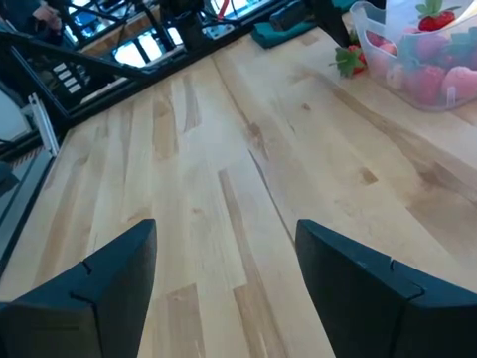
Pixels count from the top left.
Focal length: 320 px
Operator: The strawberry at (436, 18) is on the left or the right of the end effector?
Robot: right
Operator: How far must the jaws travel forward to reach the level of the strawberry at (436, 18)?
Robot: 26.8 cm
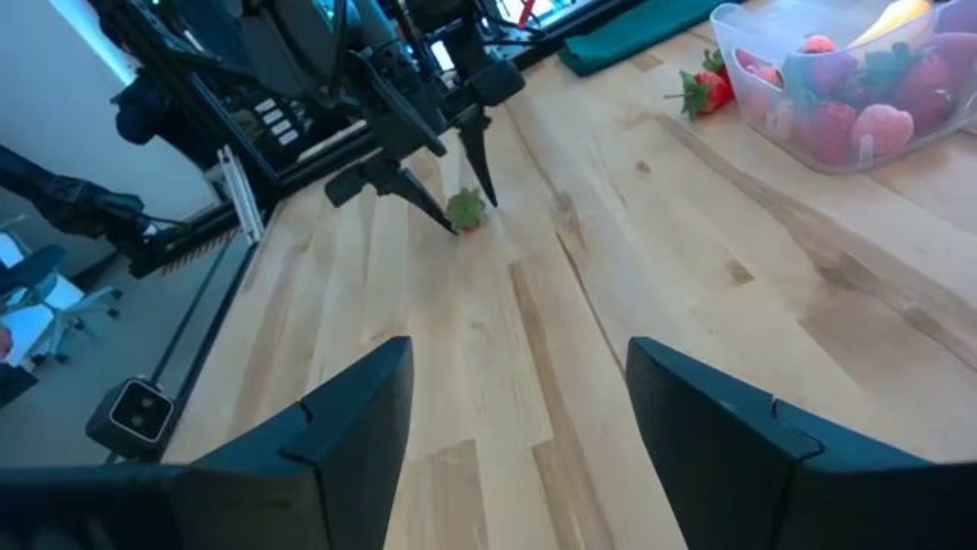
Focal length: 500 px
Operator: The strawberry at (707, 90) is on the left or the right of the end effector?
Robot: right
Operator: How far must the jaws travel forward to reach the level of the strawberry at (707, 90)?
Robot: 32.4 cm
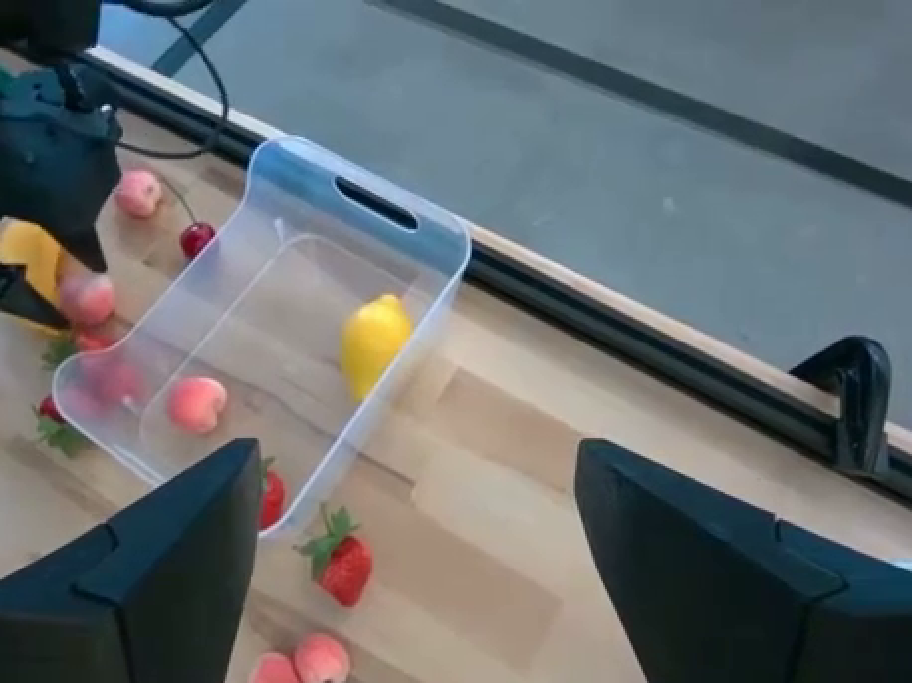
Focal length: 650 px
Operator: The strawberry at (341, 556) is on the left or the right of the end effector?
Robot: left
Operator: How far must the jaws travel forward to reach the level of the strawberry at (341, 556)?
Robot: 17.4 cm
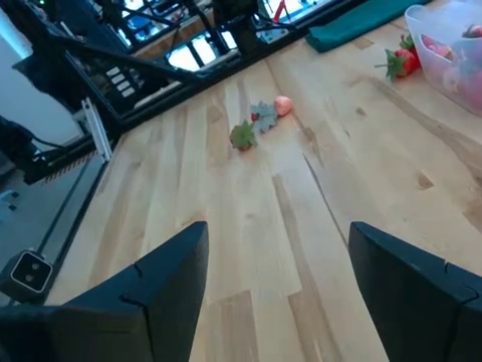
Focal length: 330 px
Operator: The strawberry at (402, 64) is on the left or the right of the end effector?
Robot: right
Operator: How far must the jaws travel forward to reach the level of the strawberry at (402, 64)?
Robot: 32.4 cm
